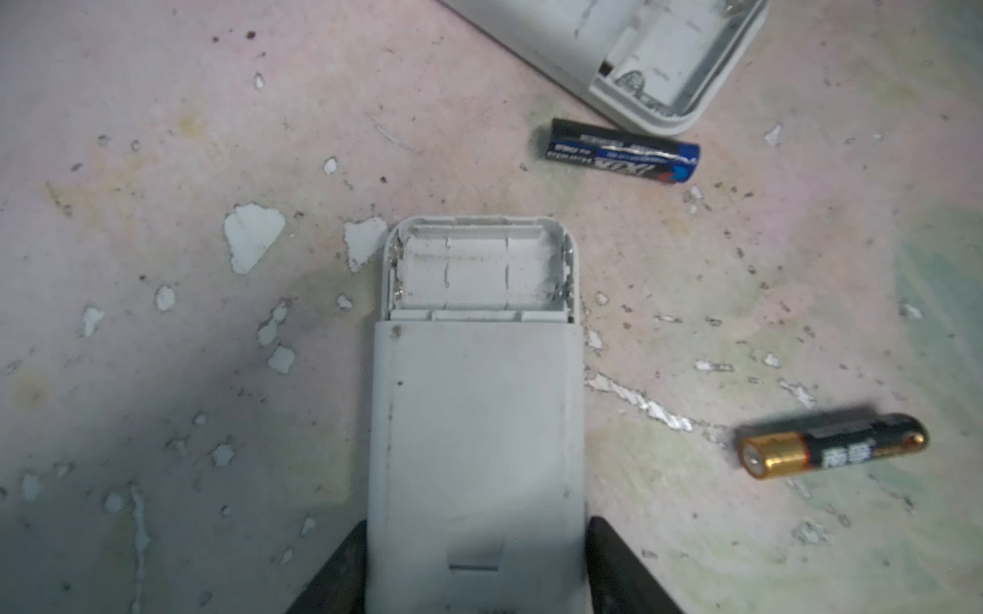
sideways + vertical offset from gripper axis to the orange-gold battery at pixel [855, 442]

It's 9.9 cm to the right and 2.5 cm up in the gripper's frame.

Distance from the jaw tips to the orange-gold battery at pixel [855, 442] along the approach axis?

0.6 cm or so.

